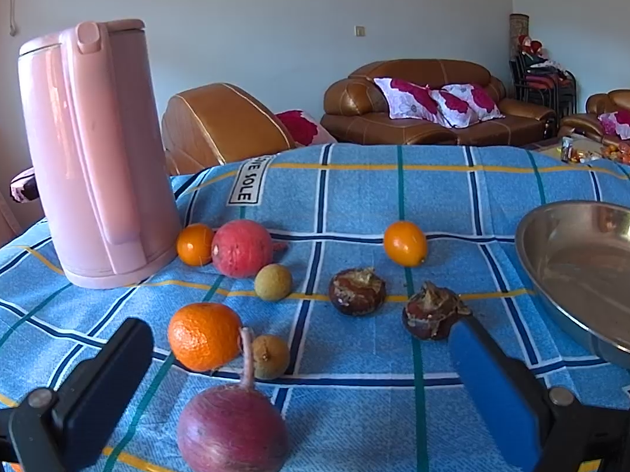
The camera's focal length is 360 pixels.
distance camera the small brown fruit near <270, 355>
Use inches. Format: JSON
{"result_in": 7.5}

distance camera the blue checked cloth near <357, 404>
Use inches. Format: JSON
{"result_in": 6.9}

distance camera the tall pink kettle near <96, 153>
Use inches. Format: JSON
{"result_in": 7.7}

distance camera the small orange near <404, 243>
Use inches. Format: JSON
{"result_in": 11.1}

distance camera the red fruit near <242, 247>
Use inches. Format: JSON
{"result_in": 10.8}

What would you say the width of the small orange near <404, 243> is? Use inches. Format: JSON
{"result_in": 1.6}

